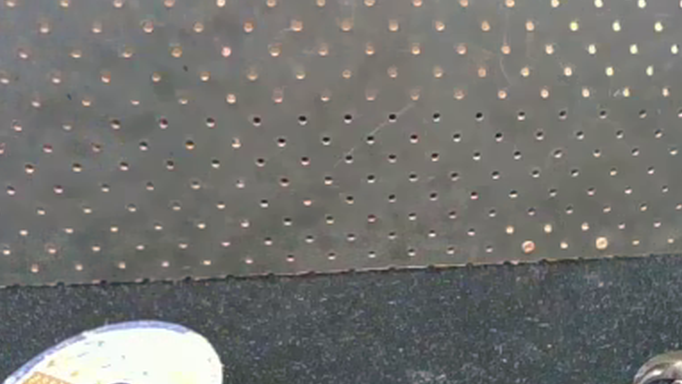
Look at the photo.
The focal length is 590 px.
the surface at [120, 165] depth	35.6 cm
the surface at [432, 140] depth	34.7 cm
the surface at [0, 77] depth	33.5 cm
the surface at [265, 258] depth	38.3 cm
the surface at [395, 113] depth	34.0 cm
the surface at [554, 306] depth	34.3 cm
